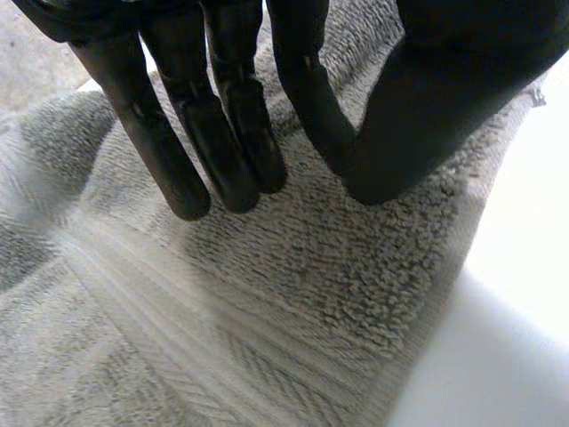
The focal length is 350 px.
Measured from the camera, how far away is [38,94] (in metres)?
0.587

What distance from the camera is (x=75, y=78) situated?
1.994ft

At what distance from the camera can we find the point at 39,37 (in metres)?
0.561

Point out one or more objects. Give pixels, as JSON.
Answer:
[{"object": "terry cloth", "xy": [294, 294]}]

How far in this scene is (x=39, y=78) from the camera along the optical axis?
58.1 centimetres

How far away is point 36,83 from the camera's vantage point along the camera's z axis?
580 mm
